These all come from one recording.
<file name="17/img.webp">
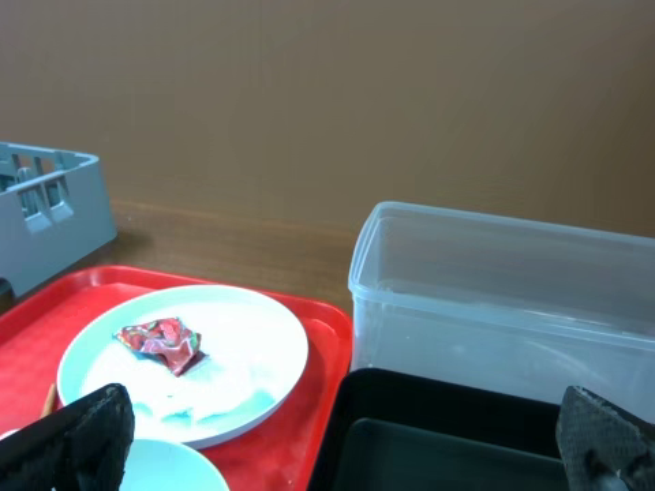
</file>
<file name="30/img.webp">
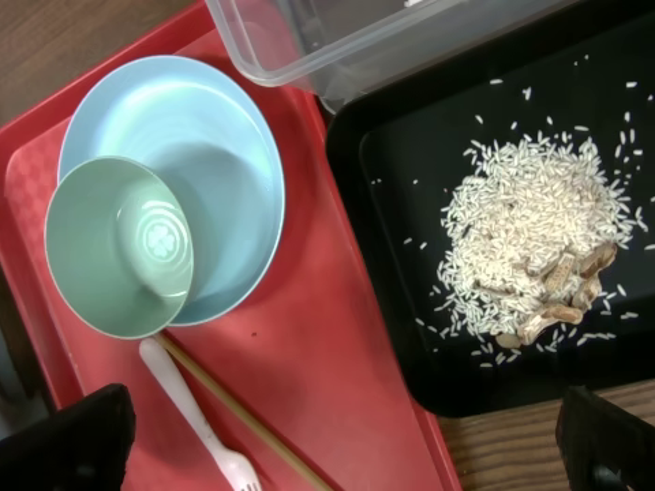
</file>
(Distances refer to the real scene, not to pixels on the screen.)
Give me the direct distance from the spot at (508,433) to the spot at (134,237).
29.7cm.
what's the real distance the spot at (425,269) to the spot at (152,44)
24.3cm.
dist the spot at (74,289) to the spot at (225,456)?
16.3cm.
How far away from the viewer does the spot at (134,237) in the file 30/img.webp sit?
34.1cm.
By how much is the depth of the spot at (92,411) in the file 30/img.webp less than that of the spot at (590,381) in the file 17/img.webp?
21.0cm.
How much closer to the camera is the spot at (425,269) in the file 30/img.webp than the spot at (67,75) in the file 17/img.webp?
35.4cm.
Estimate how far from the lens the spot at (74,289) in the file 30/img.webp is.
31.6cm.
